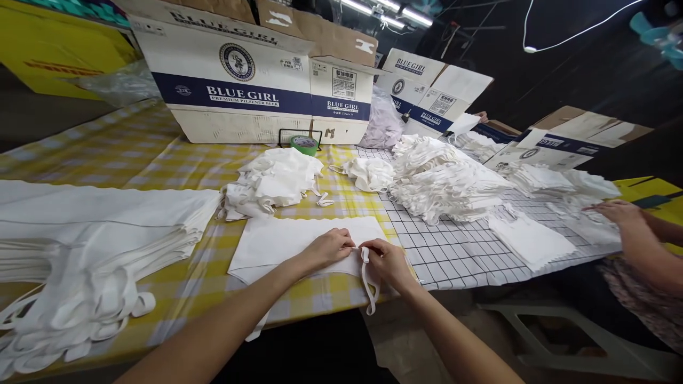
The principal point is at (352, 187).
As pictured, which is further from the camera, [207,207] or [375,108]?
[375,108]

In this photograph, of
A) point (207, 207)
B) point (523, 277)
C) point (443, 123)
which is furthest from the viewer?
point (443, 123)

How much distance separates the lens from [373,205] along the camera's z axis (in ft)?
1.66

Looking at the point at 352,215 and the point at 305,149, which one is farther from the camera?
the point at 305,149

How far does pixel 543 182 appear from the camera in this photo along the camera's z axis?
0.87 meters

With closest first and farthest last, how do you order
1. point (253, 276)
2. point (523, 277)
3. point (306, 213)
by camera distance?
point (253, 276)
point (306, 213)
point (523, 277)

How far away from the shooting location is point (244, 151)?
1.778ft

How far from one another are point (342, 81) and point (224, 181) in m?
0.56

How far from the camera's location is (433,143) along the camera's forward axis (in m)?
0.51

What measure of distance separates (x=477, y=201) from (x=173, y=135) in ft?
2.99

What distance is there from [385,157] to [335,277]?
660mm

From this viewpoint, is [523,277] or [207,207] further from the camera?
[523,277]

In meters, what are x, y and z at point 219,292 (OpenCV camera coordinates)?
(-0.204, 0.213, 0.259)

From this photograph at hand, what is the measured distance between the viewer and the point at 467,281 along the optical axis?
394 millimetres

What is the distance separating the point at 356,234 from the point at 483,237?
434mm

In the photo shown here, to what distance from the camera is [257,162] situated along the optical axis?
0.46 m

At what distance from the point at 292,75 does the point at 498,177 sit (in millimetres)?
704

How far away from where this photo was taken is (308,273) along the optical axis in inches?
10.71

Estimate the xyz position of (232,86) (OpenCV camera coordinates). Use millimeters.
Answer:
(-321, -363, 450)

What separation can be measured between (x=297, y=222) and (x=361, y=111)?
1.973 feet

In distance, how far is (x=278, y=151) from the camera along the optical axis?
1.527ft

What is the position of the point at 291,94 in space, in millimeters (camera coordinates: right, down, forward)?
(-190, -387, 520)

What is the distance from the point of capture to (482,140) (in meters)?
1.31
